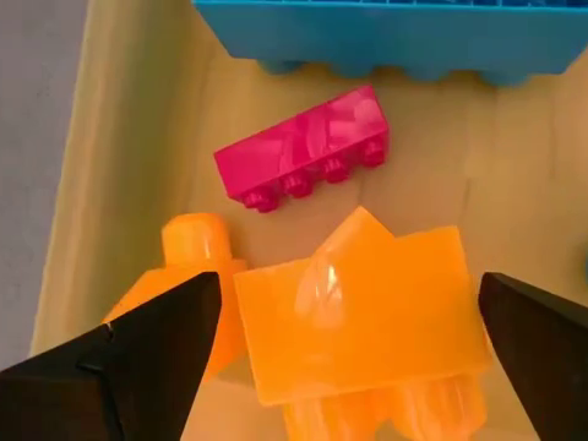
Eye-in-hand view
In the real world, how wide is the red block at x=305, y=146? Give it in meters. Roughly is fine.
0.03
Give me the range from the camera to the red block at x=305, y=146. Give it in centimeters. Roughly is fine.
14
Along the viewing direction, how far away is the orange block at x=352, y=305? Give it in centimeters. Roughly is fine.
11
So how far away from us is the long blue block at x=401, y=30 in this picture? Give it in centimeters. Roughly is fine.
13
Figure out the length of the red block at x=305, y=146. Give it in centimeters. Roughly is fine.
6
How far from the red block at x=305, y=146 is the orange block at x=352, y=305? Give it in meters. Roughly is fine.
0.06
